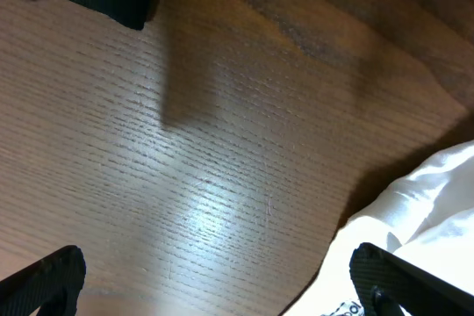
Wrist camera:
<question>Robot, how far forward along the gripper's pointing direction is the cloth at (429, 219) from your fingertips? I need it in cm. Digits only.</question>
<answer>5.2</answer>
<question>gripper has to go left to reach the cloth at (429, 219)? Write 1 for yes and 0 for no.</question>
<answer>0</answer>
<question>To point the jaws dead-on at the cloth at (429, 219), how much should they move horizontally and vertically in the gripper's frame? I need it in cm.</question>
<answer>right by 11.6 / down by 2.5</answer>
